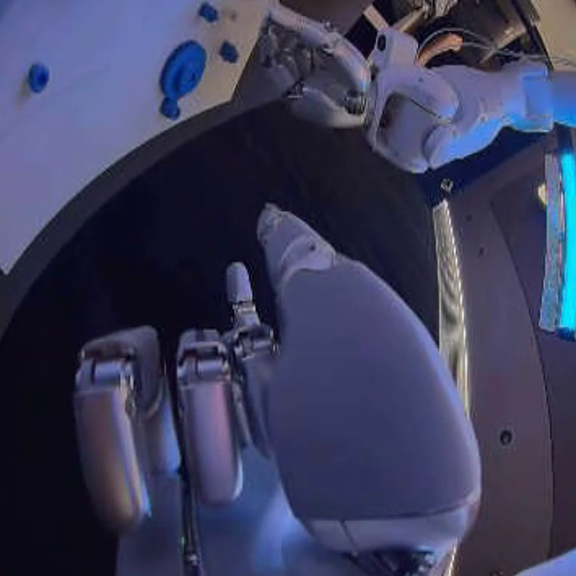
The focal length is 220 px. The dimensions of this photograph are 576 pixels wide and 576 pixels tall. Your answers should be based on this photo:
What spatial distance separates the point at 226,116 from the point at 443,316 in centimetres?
181.8

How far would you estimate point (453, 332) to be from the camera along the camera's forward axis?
4.445 feet

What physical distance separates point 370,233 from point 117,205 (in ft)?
4.05

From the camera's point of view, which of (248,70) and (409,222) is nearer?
(248,70)

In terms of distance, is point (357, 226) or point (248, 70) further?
point (357, 226)

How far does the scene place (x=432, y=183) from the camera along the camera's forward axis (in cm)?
221.6

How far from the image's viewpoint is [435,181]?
2.19 meters

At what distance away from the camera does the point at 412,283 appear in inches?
55.07

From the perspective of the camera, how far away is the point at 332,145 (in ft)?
4.21

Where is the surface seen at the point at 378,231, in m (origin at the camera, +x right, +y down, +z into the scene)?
(0.568, -0.293, 1.305)

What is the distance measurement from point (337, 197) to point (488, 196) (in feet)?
6.41

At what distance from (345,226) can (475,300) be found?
1238 millimetres

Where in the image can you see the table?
(100, 23)

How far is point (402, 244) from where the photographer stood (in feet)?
4.82

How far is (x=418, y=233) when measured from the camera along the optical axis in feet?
5.70

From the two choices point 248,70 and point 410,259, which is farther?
point 410,259

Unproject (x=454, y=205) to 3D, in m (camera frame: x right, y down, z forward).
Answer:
(1.905, -0.804, 2.028)

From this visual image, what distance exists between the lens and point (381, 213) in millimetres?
1396
